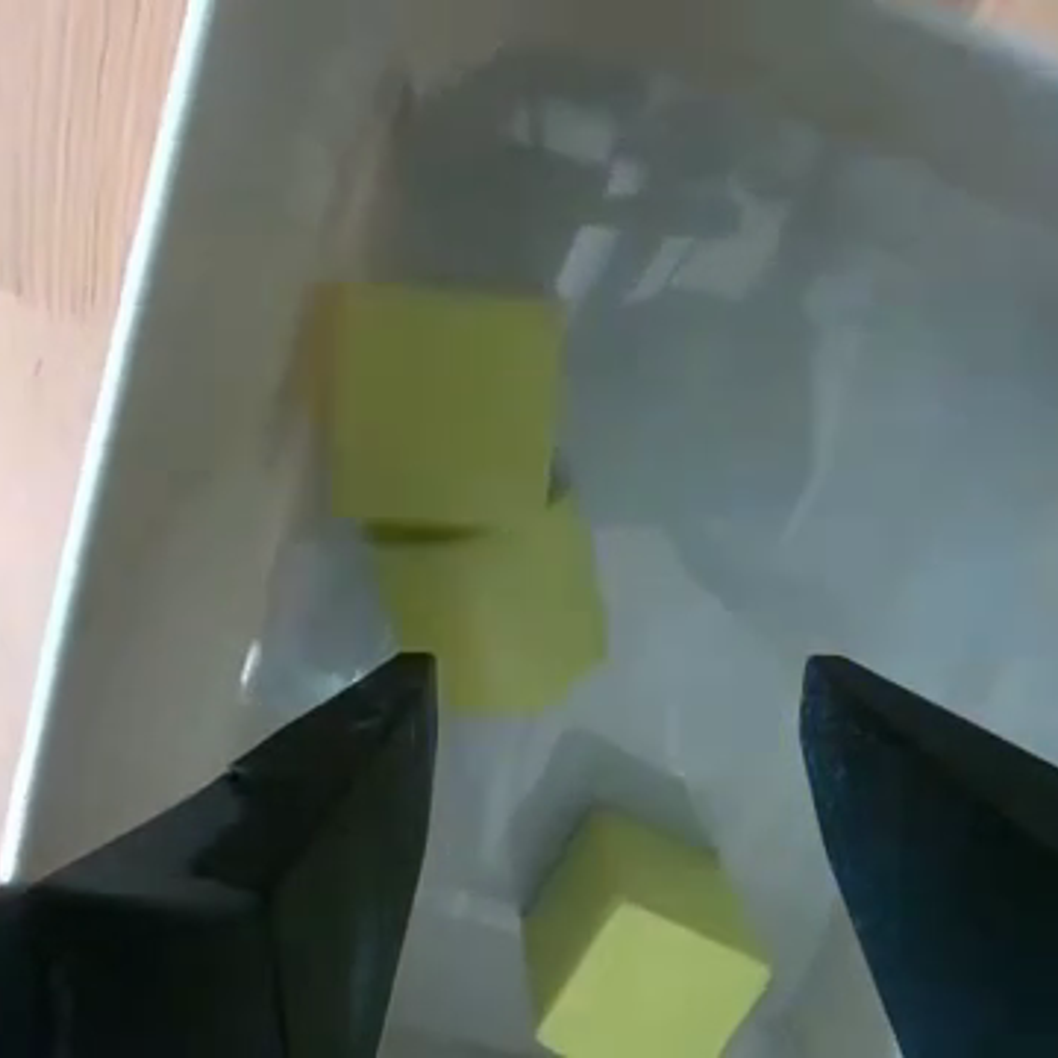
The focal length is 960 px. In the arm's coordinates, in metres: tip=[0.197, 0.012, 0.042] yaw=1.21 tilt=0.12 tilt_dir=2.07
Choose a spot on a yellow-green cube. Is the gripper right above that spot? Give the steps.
Yellow-green cube: pixel (495, 592)
Spot straight below the gripper: (597, 602)
Error right in the picture ≈ -0.015 m
Error up in the picture ≈ 0.003 m
Picture right, in the arm's axes = (cos(yaw), sin(yaw)) = (cos(1.21), sin(1.21)) = (0.353, 0.936)
Picture up, in the arm's axes = (-sin(yaw), cos(yaw)) = (-0.936, 0.353)
Move = error right · picture right + error up · picture up = -0.015 · (0.353, 0.936) + 0.003 · (-0.936, 0.353) = (-0.008, -0.013) m
New position = tip + move = (0.197, 0.012) + (-0.008, -0.013) = (0.189, -0.001) m
Distance to move = √((-0.008)² + (-0.013)²) = 0.015 m
Lined up (within 0.02 m)? 0.015 < 0.02, so yes
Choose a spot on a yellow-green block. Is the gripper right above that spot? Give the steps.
Yellow-green block: pixel (650, 971)
Spot straight below the gripper: (597, 602)
Error right in the picture ≈ 0.008 m
Error up in the picture ≈ -0.062 m
Picture right, in the arm's axes = (cos(yaw), sin(yaw)) = (cos(1.21), sin(1.21)) = (0.353, 0.936)
Picture up, in the arm's axes = (-sin(yaw), cos(yaw)) = (-0.936, 0.353)
Move = error right · picture right + error up · picture up = 0.008 · (0.353, 0.936) + (-0.062) · (-0.936, 0.353) = (0.061, -0.014) m
New position = tip + move = (0.197, 0.012) + (0.061, -0.014) = (0.258, -0.002) m
Distance to move = √(0.061² + (-0.014)²) = 0.063 m
Lined up (within 0.02 m)? 0.063 ≥ 0.02, so no
